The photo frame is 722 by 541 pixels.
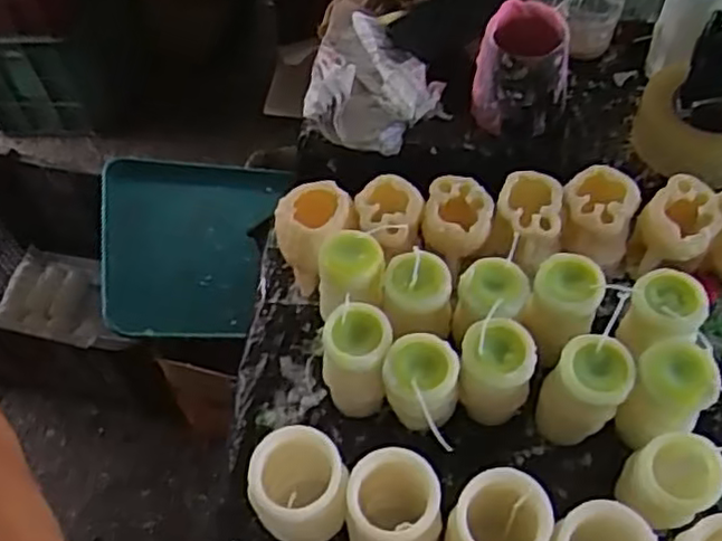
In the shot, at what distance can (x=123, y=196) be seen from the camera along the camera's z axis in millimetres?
1310

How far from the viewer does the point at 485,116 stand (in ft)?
2.619

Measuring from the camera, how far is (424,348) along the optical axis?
1.793 ft

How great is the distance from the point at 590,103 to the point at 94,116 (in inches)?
54.91

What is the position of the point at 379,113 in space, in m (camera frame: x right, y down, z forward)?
(0.020, -0.168, 0.809)

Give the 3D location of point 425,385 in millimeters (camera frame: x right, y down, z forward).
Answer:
(45, 80, 535)

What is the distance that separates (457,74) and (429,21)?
0.359ft

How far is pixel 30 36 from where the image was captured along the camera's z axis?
1.696 meters

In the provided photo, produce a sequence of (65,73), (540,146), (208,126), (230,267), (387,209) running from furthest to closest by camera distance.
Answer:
1. (208,126)
2. (65,73)
3. (230,267)
4. (540,146)
5. (387,209)

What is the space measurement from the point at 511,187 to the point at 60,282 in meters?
1.191

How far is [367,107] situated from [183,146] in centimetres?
121.6

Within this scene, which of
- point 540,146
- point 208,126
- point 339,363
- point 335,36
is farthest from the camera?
point 208,126

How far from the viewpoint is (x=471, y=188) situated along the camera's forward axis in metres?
0.669

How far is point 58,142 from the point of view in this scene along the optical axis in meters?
1.957

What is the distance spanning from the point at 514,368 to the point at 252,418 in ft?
0.769

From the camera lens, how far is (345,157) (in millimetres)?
847

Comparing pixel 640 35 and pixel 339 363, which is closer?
pixel 339 363

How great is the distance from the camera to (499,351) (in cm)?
54.6

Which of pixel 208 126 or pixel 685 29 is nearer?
pixel 685 29

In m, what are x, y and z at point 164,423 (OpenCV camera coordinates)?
(-0.374, 0.291, 1.452)

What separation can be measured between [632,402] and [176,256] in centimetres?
89.6

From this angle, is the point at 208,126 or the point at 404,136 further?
the point at 208,126

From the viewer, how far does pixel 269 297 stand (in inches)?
27.99
